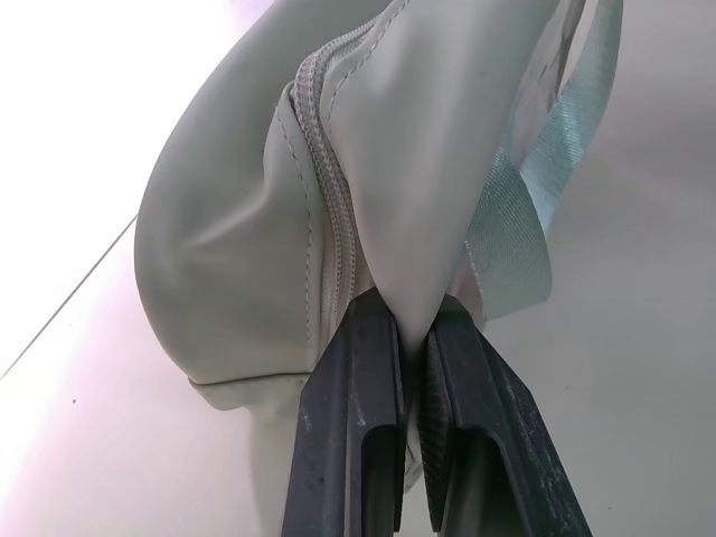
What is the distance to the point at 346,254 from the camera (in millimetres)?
96

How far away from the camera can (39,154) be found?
1.022 ft

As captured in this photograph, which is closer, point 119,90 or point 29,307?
point 29,307

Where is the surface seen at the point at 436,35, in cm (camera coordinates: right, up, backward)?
(1.4, 4.2, -7.8)

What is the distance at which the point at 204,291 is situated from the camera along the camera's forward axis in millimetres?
111

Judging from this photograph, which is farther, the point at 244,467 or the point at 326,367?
the point at 244,467

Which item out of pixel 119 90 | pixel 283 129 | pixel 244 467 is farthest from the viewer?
pixel 119 90

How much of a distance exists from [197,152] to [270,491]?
5.61 inches

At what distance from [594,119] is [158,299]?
17.8cm

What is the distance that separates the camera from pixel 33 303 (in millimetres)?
247

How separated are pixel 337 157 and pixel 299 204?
0.013 m

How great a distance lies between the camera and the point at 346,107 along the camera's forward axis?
8.3 cm

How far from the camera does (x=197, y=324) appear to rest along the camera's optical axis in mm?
118

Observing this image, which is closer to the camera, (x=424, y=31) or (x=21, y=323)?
(x=424, y=31)

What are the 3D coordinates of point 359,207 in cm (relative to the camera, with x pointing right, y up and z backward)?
(0.0, 1.2, -8.2)

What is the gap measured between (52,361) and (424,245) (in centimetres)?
23.3

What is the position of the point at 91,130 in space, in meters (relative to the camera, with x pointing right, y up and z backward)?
(-0.196, 0.103, -0.321)

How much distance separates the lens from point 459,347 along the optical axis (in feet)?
0.229

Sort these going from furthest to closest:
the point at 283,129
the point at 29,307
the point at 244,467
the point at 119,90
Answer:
the point at 119,90
the point at 29,307
the point at 244,467
the point at 283,129

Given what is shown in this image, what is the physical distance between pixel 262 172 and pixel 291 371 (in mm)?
57

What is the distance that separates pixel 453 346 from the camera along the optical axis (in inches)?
2.76

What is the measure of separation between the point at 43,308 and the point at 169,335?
17.6 cm

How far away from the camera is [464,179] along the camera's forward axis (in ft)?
0.241
